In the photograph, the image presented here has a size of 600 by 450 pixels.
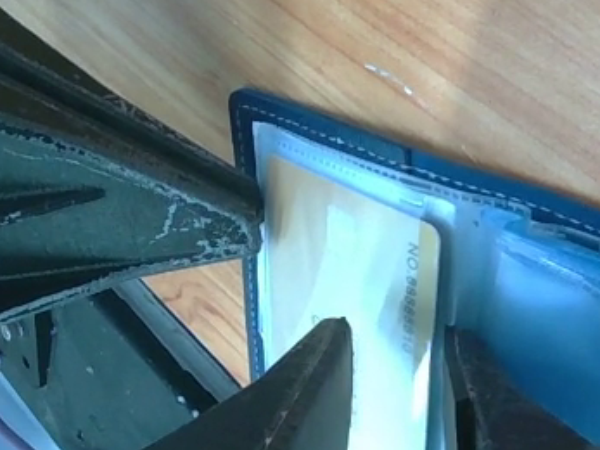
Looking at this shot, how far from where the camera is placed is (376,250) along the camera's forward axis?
6.02 inches

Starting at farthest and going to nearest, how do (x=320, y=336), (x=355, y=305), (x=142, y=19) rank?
1. (x=142, y=19)
2. (x=355, y=305)
3. (x=320, y=336)

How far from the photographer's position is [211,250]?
0.569 ft

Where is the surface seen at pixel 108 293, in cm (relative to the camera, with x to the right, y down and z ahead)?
(-7.0, 2.6, 29.5)

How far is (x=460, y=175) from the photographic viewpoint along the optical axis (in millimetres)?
135

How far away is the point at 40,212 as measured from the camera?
16.1 centimetres

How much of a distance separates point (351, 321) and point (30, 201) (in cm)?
7.1

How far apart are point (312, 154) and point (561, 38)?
65 millimetres

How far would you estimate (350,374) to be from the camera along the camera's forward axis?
0.162 meters

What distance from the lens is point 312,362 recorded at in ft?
0.398

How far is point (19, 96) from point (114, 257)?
0.040 m

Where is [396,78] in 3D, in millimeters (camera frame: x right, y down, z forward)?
(19, -28, 143)

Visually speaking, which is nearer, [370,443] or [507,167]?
[507,167]

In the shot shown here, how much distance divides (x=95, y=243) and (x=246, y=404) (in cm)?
7.9

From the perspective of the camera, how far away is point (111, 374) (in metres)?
0.303

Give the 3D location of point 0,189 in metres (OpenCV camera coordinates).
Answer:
(-0.059, -0.007, 0.161)

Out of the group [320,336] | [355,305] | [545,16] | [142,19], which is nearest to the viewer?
[545,16]

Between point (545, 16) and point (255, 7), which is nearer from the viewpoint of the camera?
point (545, 16)

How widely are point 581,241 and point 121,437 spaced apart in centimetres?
24.2

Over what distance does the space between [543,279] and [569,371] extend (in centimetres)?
1.7

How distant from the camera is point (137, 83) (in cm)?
21.9

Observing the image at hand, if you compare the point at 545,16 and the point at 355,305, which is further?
the point at 355,305

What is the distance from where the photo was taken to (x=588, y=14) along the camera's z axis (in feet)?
0.357
